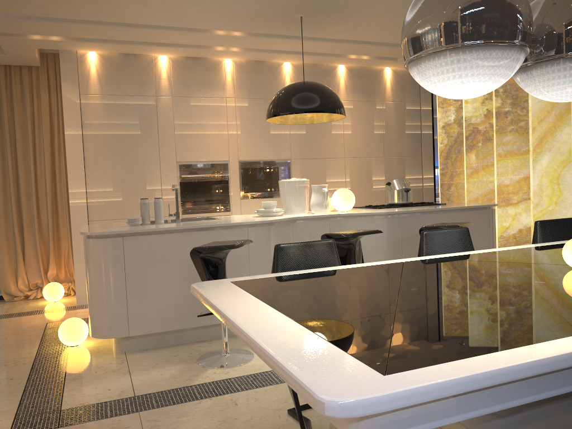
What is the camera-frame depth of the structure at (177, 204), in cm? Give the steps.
Edges: (175, 184), (176, 222)
True span across the view ~ 30.5 cm
Span in pixels = sqrt((176 - 175)**2 + (222 - 184)**2) = 38 px
Focal length ~ 500 px
Depth = focal length * true span / span in pixels = 500 * 30.5 / 38 = 401.3 cm
